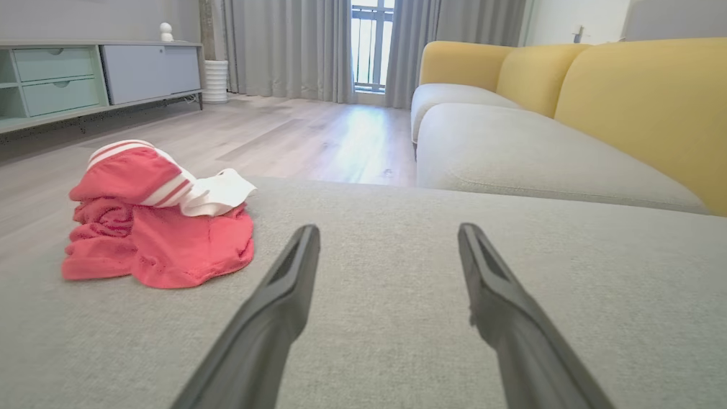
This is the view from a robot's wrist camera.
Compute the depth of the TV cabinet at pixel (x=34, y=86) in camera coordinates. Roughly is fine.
The TV cabinet at pixel (x=34, y=86) lies at roughly 162 centimetres from the camera.
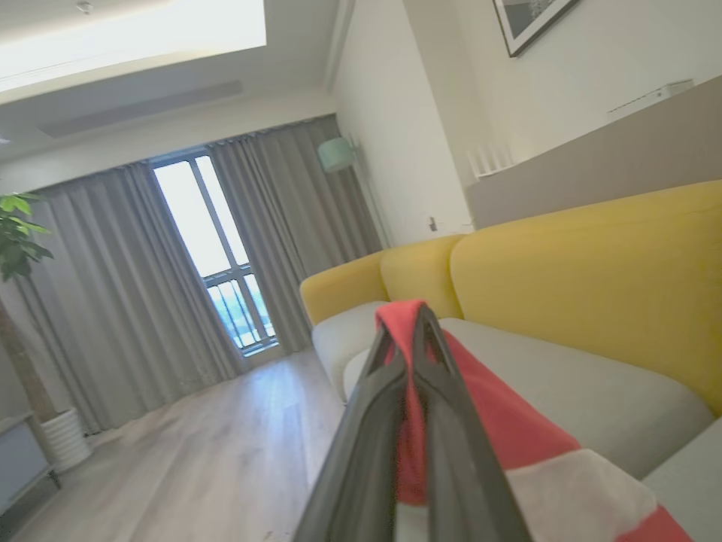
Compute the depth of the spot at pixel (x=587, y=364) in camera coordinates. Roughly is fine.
The spot at pixel (x=587, y=364) lies at roughly 80 centimetres from the camera.
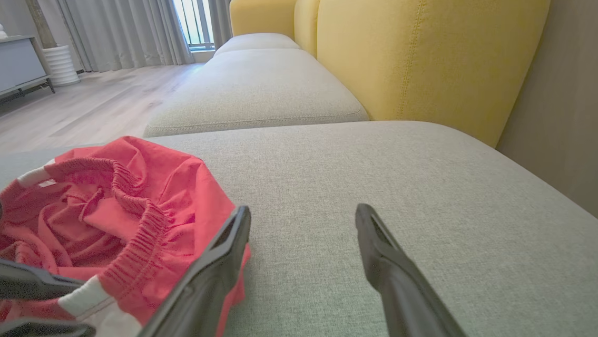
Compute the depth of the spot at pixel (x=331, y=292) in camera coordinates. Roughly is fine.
The spot at pixel (x=331, y=292) lies at roughly 18 centimetres from the camera.
